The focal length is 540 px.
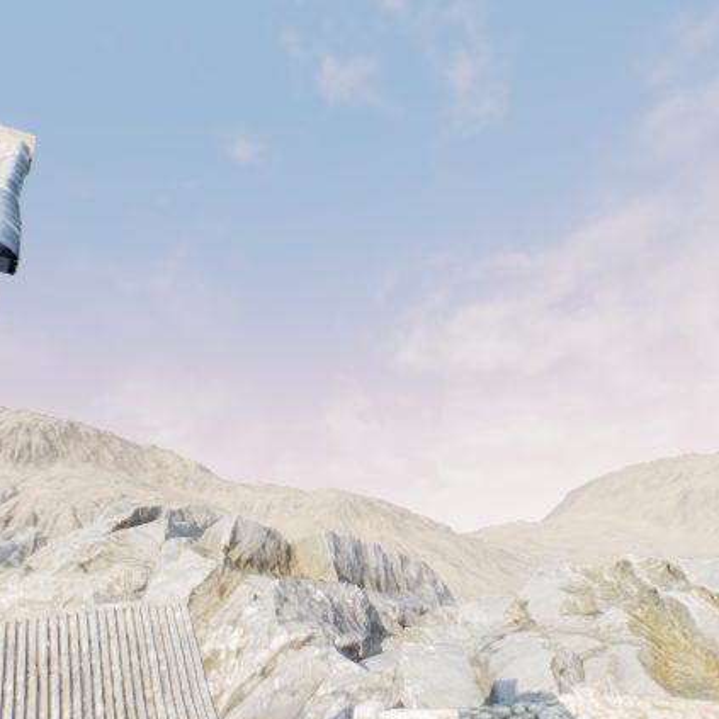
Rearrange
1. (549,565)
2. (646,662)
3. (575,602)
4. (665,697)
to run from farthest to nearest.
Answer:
(549,565)
(575,602)
(646,662)
(665,697)

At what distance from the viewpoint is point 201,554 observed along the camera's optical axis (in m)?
34.6

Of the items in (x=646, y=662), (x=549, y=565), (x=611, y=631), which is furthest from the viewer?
(x=549, y=565)

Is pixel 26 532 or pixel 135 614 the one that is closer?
pixel 135 614

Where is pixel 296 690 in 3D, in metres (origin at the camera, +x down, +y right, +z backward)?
(12.44, -2.35, -20.61)

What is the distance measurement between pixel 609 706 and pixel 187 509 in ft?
149

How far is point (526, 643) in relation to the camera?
1752 cm

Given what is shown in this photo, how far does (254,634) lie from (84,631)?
46.2ft

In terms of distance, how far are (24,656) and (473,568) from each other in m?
72.0

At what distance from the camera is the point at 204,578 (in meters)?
33.0

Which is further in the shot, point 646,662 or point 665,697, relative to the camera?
point 646,662

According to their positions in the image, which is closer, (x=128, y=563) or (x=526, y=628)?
(x=526, y=628)

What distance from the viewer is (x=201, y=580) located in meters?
32.9

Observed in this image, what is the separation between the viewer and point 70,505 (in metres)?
73.2

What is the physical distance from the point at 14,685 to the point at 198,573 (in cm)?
2421

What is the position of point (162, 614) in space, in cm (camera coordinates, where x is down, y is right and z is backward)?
(605, -467, -1306)

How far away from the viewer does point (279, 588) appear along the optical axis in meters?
27.3

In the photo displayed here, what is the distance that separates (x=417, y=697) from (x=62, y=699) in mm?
10298

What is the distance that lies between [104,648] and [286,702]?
11216 millimetres

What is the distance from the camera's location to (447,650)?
19.5 meters

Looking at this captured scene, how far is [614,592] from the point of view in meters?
21.9

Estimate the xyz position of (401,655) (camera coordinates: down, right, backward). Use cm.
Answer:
(1028, 149, -1901)

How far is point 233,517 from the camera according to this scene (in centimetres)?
3630
